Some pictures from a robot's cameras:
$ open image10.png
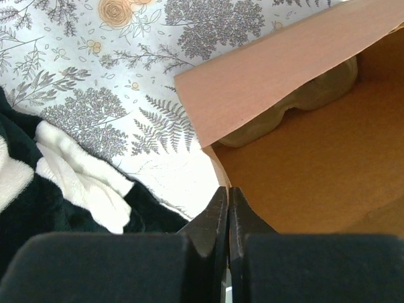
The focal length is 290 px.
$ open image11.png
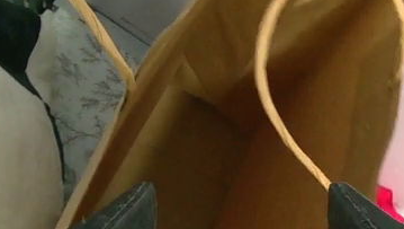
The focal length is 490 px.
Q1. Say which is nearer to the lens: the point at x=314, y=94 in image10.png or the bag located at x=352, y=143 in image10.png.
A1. bag located at x=352, y=143 in image10.png

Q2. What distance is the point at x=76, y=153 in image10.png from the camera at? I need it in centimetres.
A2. 40.5

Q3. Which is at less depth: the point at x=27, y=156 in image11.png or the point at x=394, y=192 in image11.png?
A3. point at x=27, y=156 in image11.png

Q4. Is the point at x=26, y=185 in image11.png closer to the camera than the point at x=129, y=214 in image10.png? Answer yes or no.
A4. yes

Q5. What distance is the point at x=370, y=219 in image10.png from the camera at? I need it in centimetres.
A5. 18.4

